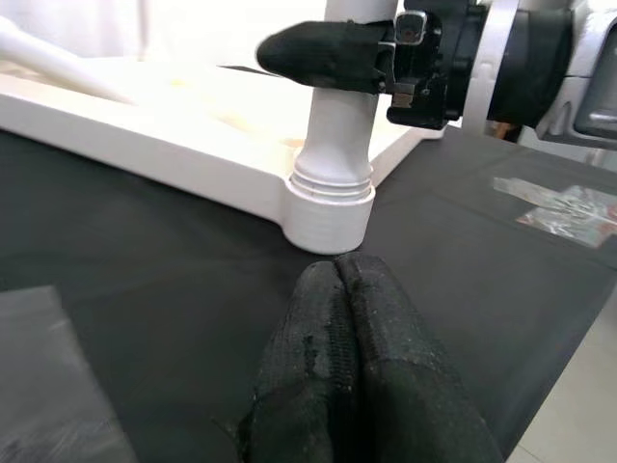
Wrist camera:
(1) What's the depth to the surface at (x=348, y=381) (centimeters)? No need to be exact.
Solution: 6cm from the camera.
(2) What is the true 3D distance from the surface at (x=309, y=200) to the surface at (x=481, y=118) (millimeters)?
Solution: Straight line: 111mm.
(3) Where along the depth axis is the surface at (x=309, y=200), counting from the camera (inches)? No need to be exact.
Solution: Looks like 10in.
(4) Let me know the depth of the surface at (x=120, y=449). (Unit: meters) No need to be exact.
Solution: I'd say 0.15m.
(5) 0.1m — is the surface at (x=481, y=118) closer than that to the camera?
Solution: nope
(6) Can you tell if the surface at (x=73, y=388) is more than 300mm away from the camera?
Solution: nope
